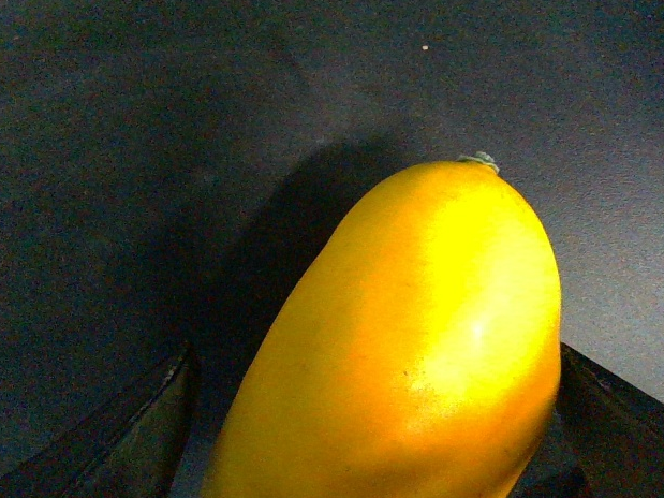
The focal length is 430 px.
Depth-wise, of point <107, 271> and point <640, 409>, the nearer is point <640, 409>.
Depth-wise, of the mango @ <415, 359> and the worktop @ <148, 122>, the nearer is the mango.
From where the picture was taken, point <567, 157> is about 5 inches away.
